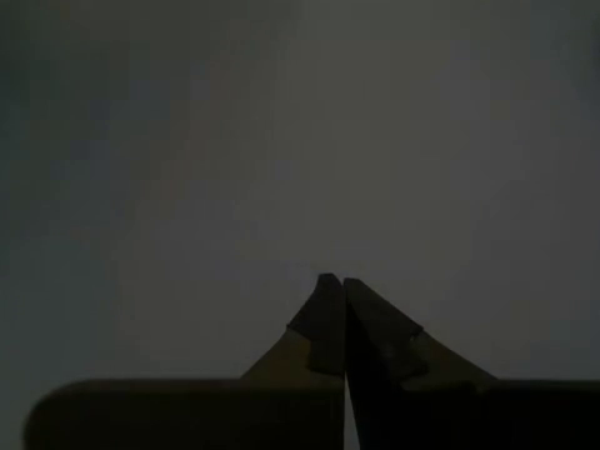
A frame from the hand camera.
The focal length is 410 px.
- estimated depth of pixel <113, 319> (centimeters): 16.8
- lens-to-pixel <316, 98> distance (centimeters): 23.2
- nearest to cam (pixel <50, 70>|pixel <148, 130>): pixel <148, 130>
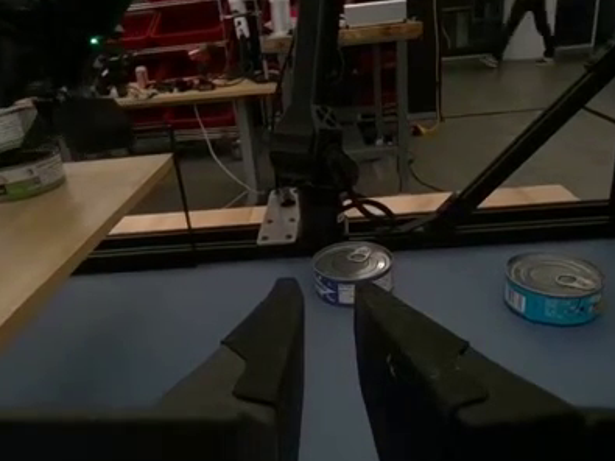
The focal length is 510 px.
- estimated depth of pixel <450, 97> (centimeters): 451.7
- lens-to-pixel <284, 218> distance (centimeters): 68.5
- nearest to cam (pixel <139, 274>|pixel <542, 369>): pixel <542, 369>
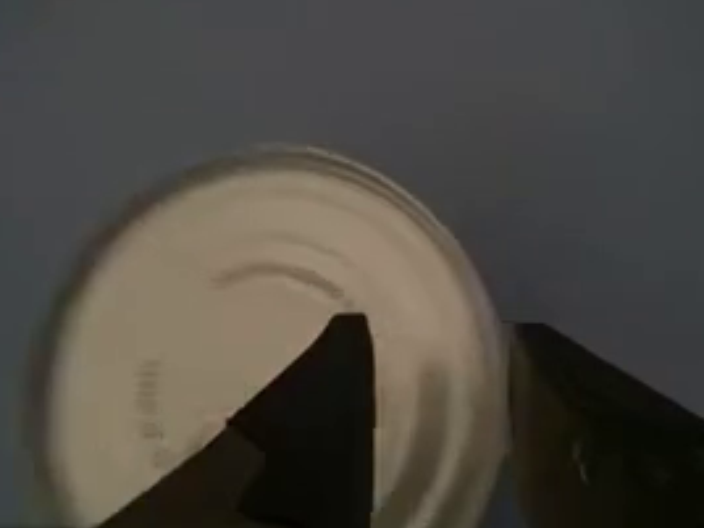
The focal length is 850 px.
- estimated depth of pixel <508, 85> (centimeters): 17.8
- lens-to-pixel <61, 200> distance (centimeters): 20.1
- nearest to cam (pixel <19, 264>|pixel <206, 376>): pixel <206, 376>
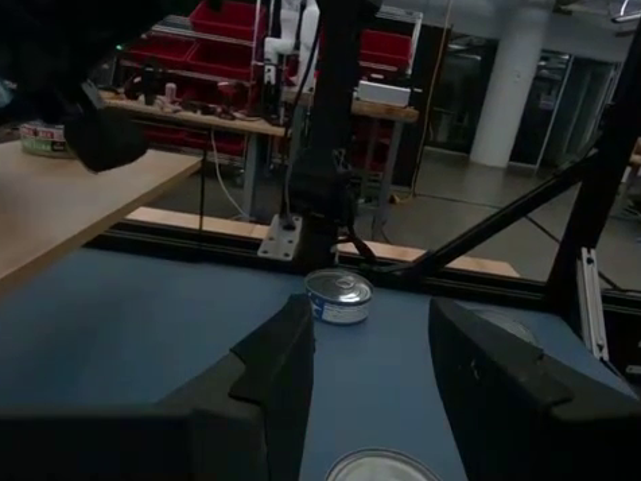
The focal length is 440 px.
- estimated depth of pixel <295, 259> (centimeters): 62.2
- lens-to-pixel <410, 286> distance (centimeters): 62.4
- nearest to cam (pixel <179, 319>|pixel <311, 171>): pixel <179, 319>
